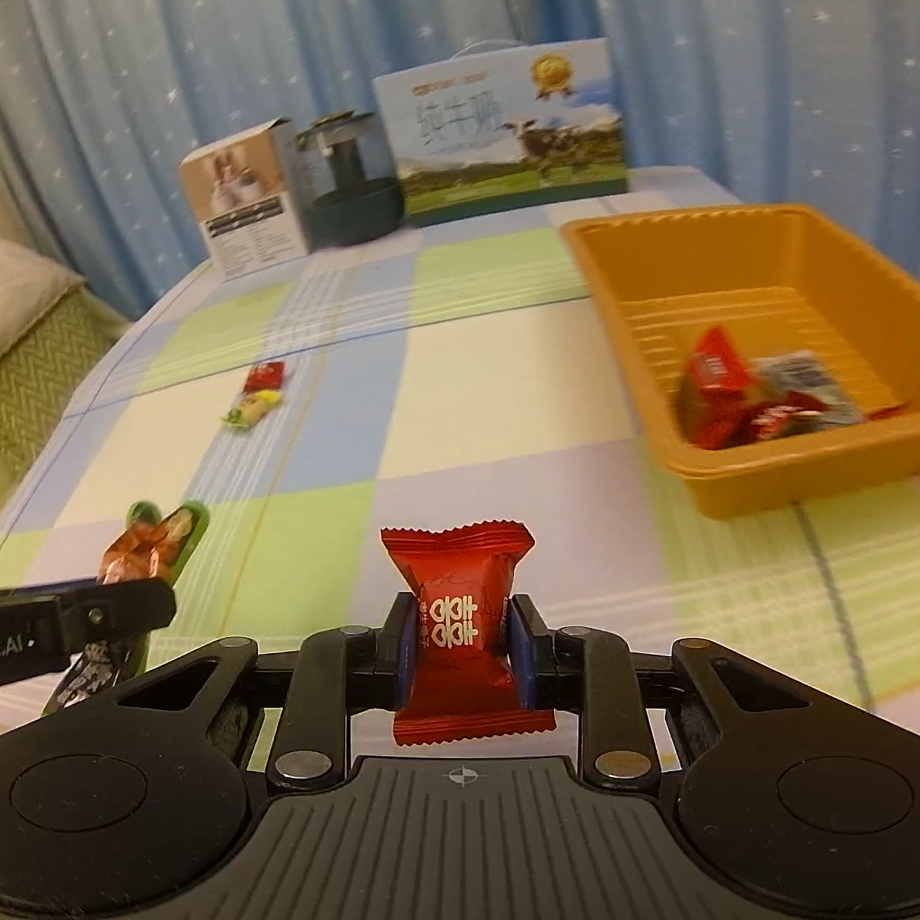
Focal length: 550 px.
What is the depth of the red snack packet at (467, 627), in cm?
14.1
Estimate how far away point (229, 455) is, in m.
0.365
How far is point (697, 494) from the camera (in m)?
0.235
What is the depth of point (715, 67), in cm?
56.4
